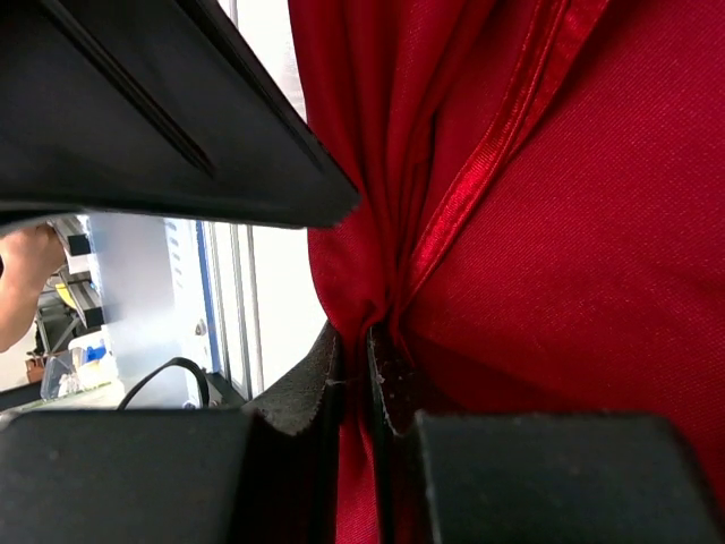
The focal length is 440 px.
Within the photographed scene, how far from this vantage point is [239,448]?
0.037m

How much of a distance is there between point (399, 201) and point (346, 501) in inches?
3.58

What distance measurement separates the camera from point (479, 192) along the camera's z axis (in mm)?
110

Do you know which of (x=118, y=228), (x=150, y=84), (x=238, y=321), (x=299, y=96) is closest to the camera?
(x=150, y=84)

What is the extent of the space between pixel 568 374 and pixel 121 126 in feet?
0.369

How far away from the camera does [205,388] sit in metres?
0.296

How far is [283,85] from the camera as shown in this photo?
0.171 meters

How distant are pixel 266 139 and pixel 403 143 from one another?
0.127 ft

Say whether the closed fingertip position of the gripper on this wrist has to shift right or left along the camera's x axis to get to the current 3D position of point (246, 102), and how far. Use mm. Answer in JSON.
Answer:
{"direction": "left", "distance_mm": 24}

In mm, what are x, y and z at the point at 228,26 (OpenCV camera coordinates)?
(-28, -52, 93)

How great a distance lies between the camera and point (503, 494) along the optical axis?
3.1 centimetres

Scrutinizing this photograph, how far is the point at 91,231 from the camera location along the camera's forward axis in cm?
58.3

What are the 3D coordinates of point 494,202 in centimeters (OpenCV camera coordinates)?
(3.3, -1.7, 10.9)

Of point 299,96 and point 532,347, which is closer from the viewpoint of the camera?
point 532,347

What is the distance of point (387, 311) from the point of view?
0.452ft

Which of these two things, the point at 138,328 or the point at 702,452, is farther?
the point at 138,328

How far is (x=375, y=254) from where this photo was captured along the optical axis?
0.436 feet

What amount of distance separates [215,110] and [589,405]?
4.20 inches

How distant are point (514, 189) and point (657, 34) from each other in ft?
0.127

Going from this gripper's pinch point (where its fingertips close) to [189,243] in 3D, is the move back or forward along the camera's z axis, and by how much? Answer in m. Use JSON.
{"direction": "forward", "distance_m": 0.139}

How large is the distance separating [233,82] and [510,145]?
65 millimetres

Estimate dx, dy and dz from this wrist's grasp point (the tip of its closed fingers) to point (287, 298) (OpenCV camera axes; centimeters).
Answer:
(-3.2, -0.9, 5.6)

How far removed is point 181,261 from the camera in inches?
12.13

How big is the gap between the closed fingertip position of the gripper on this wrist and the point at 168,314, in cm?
26.9

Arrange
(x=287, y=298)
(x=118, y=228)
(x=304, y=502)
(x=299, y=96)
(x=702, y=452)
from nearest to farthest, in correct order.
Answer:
(x=702, y=452), (x=304, y=502), (x=299, y=96), (x=287, y=298), (x=118, y=228)

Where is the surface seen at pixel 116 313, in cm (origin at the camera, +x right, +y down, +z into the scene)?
(-31.4, 5.2, 56.6)

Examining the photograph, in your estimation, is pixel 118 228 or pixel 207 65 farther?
pixel 118 228
